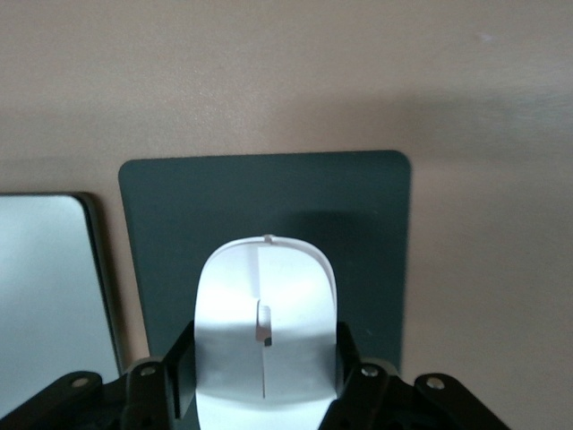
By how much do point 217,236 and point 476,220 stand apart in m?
0.14

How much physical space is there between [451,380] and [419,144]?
0.375 feet

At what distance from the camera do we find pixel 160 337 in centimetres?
22.3

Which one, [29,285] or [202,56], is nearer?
[202,56]

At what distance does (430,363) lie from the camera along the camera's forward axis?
0.694 feet

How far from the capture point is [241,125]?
0.18 meters

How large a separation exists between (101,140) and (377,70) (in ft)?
0.50

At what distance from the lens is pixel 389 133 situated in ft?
0.58

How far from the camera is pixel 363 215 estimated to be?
189 mm

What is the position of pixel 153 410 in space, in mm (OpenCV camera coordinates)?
(-35, 49, 88)

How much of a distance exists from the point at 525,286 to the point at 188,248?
0.634ft

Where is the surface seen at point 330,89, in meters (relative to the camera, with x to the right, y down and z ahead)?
(0.021, -0.065, 0.174)

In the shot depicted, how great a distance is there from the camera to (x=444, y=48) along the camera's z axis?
16.5cm

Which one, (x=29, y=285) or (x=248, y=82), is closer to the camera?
(x=248, y=82)

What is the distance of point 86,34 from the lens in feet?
0.58

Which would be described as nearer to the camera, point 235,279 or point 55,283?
point 235,279

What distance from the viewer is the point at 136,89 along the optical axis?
0.601ft
